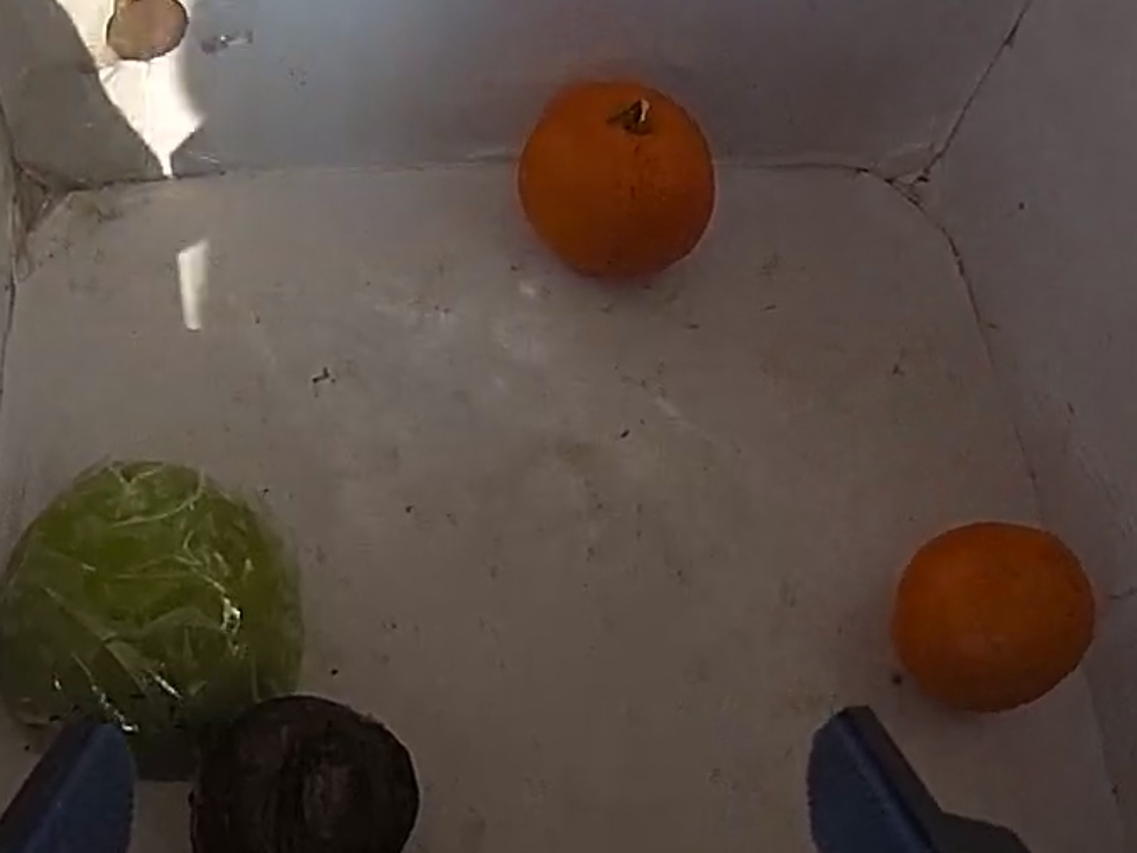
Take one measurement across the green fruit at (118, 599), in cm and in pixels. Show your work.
Actual size ≈ 5.5 cm
Endpoints: (8, 560), (300, 664)
Size in the image = √((300 - 8)² + (664 - 560)²) = 310 px
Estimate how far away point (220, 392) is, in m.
0.216
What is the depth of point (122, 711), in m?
0.162
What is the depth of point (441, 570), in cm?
20.6
